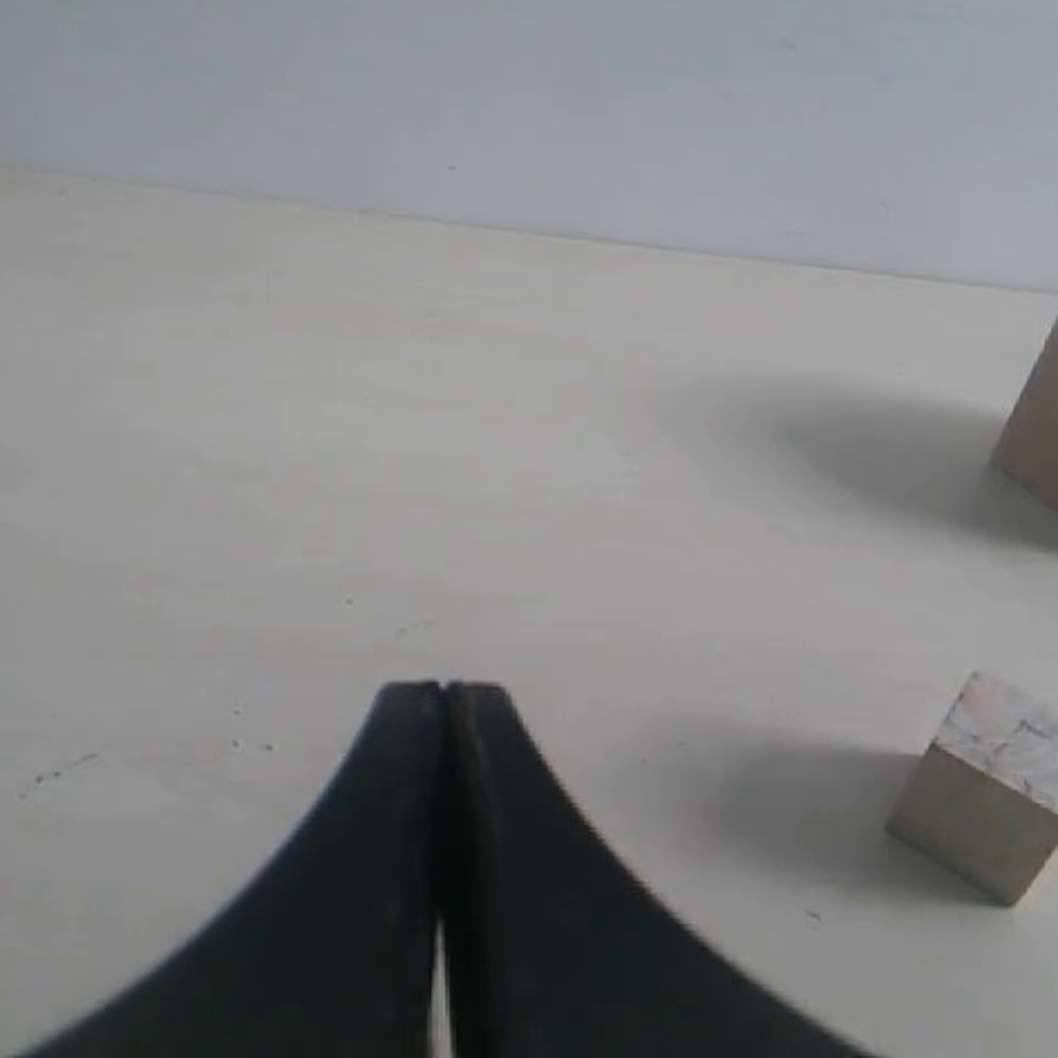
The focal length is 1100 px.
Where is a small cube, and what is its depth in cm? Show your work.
Location: (994, 795)
Endpoints: (949, 867), (1047, 709)
Apparent span = √((1047 - 949)² + (867 - 709)²) = 186 px
Real span ≈ 5.3 cm
Depth = focal length · real span / apparent span = 1100 · 5.3 / 186 = 31.3 cm
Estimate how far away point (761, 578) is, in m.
0.417
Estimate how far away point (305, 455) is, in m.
0.453
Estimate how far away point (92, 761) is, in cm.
32.0
